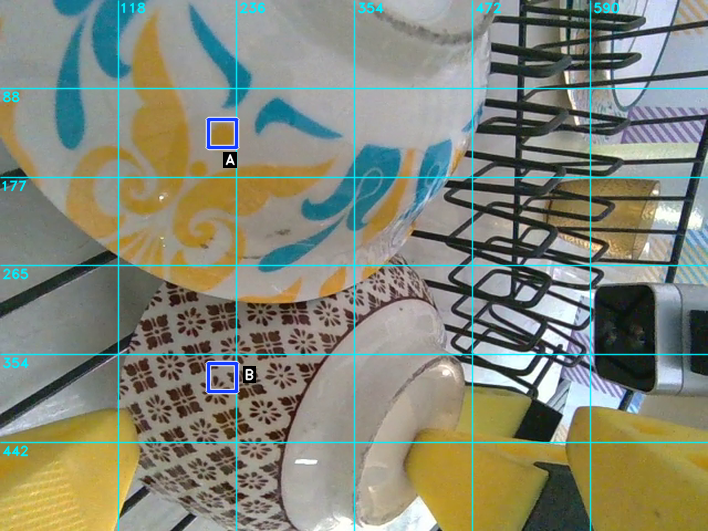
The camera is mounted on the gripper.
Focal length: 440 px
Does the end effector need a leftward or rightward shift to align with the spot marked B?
Left
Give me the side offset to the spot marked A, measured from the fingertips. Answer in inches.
0.8 inches to the left
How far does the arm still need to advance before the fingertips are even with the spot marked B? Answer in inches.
Roughly 0.5 inches
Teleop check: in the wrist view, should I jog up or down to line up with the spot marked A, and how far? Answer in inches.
2.4 inches up
